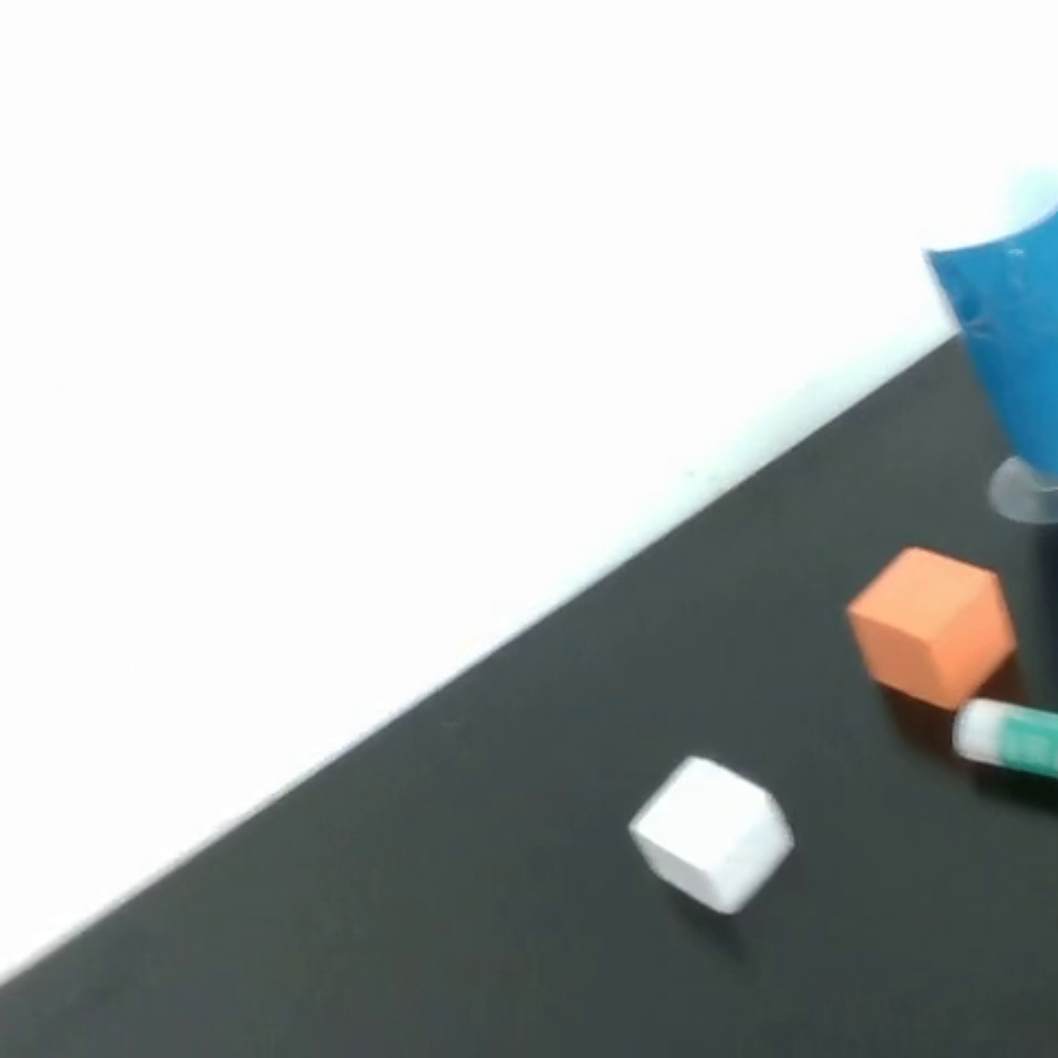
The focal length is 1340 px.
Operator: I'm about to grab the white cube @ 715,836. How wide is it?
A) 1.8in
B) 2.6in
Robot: A
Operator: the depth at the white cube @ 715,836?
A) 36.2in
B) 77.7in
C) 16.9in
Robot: C
